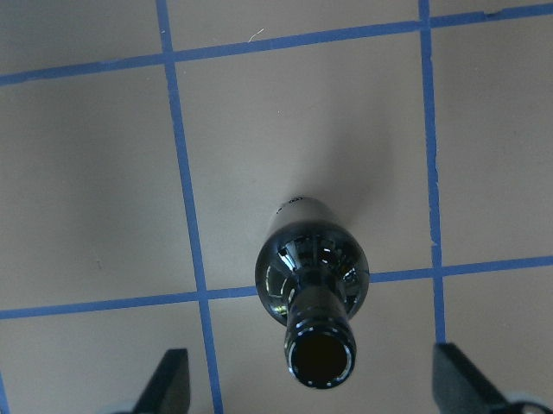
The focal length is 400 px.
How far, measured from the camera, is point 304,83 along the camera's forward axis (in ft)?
1.250

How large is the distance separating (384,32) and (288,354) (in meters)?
0.320

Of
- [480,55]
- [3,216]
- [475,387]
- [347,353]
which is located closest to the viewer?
[475,387]

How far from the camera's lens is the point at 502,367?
0.420 m

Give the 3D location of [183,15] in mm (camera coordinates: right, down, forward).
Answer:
(-88, -180, 375)

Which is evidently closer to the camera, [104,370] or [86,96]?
[86,96]

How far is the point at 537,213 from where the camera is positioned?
1.290 feet

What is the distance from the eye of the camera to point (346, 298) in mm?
237

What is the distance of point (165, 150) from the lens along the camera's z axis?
39.5cm

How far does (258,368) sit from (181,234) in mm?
166

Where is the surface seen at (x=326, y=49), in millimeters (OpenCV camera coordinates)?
(45, -147, 376)

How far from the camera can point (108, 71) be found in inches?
15.15

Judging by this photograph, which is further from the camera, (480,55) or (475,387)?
(480,55)

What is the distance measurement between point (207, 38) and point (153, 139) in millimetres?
109

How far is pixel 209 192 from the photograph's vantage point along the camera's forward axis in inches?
15.76

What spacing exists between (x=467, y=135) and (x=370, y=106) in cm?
9.8

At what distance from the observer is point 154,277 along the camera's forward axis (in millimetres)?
416

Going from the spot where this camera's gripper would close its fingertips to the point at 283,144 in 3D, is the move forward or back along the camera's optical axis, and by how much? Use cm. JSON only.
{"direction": "forward", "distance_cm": 23.0}

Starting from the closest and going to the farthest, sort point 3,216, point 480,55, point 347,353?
point 347,353, point 480,55, point 3,216

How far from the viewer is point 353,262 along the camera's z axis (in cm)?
24.3

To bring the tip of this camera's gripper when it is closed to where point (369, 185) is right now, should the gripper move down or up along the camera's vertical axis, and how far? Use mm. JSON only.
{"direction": "up", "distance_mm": 78}

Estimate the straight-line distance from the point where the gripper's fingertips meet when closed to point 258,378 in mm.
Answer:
300

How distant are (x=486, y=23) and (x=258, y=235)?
29.2cm

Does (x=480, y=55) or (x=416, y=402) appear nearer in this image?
(x=480, y=55)

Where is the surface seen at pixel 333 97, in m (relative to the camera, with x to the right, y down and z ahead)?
(0.053, -0.105, 0.382)

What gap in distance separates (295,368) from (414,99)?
11.90 inches

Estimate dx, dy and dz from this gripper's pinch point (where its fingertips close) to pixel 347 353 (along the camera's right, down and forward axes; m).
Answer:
(0.015, -0.001, -0.004)
